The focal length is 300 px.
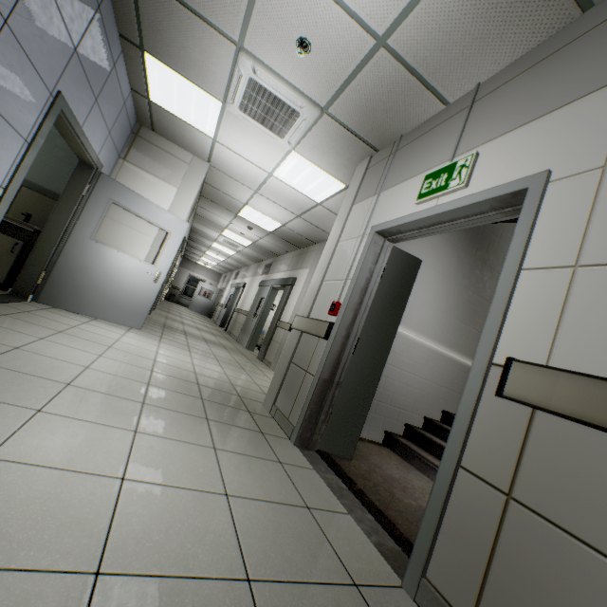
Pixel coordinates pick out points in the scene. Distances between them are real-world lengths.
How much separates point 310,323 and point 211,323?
41.0 feet

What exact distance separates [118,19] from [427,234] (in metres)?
3.90

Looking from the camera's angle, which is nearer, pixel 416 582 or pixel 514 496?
pixel 514 496

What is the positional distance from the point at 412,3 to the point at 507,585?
10.7 feet

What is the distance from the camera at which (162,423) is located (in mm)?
2084

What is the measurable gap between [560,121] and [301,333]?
2662 mm

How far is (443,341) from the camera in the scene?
4.43m

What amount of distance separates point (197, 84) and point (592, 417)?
466 centimetres

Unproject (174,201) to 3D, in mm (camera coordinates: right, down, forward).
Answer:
(-2336, -1840, 5477)

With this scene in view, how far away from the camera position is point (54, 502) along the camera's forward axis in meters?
1.11

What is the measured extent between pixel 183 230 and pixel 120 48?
2.47 meters

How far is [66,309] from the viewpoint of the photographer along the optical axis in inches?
173

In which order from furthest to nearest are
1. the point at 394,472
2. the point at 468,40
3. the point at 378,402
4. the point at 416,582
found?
the point at 378,402 > the point at 394,472 > the point at 468,40 > the point at 416,582

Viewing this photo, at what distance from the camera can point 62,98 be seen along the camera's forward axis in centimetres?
288

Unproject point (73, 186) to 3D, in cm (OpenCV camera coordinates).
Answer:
(-321, -164, 424)

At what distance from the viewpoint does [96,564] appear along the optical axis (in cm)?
94

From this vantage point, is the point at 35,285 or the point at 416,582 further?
the point at 35,285

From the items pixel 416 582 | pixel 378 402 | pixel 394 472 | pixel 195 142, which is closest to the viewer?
pixel 416 582

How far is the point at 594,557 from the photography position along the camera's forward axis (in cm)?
95

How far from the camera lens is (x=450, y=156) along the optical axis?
2350 mm

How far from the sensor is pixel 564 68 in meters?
1.78

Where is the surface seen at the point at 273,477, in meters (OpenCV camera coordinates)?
(-0.19, 1.12, 1.95)

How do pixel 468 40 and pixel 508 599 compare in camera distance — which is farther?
pixel 468 40
